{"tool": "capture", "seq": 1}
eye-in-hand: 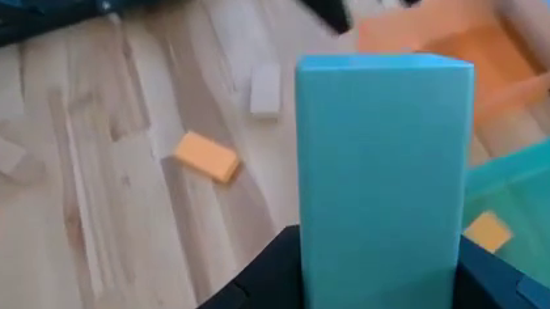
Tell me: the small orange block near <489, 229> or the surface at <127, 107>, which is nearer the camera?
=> the small orange block near <489, 229>
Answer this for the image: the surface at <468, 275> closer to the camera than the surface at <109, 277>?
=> yes
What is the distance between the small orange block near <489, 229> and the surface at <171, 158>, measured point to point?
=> 318 mm
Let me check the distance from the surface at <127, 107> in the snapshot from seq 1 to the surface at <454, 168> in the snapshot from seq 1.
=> 472 mm
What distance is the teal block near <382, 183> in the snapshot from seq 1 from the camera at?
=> 73 mm
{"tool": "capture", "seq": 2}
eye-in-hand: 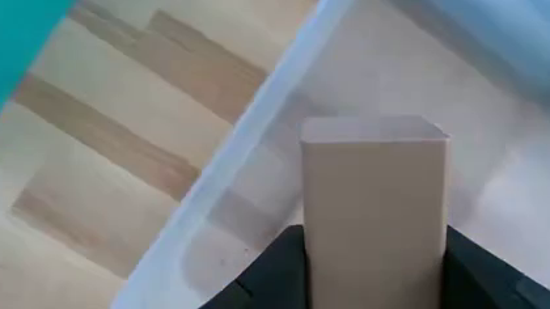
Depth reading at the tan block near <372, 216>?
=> 84 mm
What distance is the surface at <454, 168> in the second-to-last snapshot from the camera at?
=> 71 mm
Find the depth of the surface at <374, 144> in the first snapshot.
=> 71 mm
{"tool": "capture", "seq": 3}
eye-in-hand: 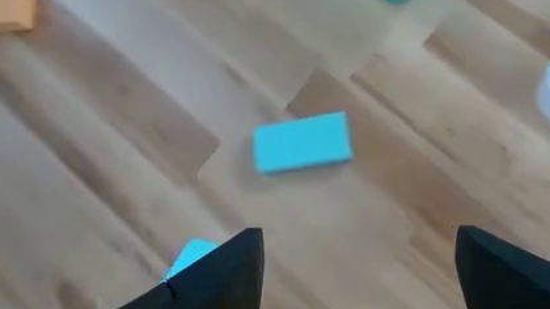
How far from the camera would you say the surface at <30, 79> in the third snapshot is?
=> 350 mm
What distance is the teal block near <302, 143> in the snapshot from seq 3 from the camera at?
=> 275 mm
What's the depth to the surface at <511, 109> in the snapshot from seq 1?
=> 422 mm
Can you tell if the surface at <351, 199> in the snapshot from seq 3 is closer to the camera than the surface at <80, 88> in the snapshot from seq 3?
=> yes
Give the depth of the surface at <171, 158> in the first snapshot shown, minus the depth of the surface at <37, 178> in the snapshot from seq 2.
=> 253 mm
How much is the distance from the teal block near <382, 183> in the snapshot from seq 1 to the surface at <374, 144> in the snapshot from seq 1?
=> 7 mm
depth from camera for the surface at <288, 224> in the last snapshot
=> 284 mm
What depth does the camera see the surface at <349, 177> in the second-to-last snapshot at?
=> 82 mm
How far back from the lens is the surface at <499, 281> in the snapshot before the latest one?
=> 69 mm
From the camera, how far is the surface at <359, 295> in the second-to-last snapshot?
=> 89 mm
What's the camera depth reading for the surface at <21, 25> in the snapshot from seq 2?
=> 180 mm
